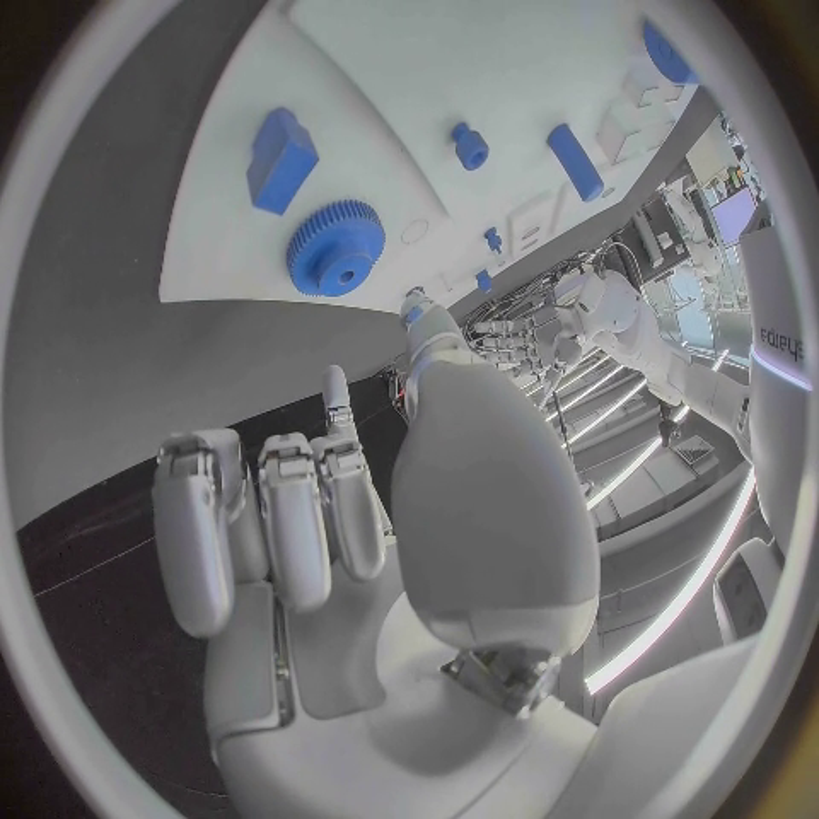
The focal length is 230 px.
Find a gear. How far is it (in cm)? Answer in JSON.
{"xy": [333, 251], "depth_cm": 10.9}
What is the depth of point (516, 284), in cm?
50.5
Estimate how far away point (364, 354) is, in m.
0.43
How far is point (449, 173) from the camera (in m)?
0.10
